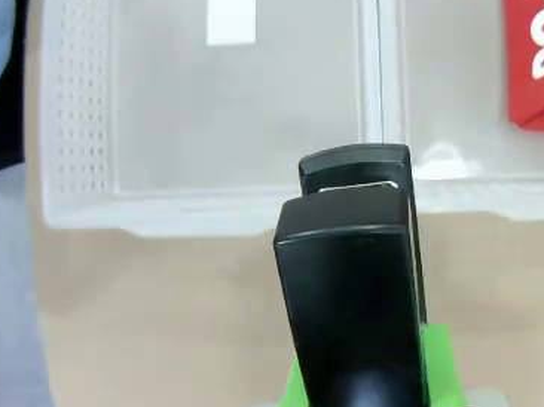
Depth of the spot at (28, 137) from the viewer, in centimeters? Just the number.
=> 41.3
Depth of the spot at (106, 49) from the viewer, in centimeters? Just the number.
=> 38.2
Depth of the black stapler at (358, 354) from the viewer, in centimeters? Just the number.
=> 11.1
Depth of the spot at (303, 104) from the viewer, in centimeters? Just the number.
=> 36.4
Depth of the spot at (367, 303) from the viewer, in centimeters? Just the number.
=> 10.7
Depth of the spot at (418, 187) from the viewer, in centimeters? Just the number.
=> 33.1
